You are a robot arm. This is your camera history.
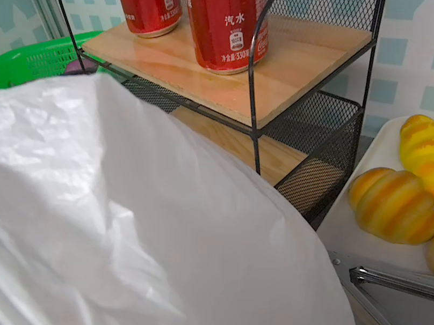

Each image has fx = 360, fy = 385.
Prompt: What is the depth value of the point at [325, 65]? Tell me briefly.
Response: Roughly 31.6 cm from the viewpoint.

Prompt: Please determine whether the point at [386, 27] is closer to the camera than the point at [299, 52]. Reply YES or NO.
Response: NO

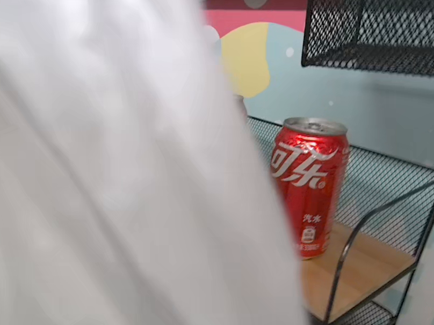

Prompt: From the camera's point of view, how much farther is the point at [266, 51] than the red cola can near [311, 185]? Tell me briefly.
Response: About 26.0 cm further away.

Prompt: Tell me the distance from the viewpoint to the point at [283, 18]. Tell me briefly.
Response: About 55.4 cm.

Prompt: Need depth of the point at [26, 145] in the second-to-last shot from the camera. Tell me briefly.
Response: Depth: 7.9 cm.

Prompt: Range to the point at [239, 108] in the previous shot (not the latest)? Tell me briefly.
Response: 29.0 cm.

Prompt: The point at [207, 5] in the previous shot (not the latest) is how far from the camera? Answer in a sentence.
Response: It's 29.2 cm away.

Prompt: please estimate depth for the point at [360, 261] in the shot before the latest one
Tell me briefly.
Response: 34.9 cm or so.

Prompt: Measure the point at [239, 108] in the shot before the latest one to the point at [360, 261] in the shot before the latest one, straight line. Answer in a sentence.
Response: They're about 18.4 cm apart.

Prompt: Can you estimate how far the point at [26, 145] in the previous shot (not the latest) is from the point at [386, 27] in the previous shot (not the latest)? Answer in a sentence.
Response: The distance is about 47.7 cm.

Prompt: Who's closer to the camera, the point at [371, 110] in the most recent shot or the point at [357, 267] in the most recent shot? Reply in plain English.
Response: Looks like the point at [357, 267] in the most recent shot.

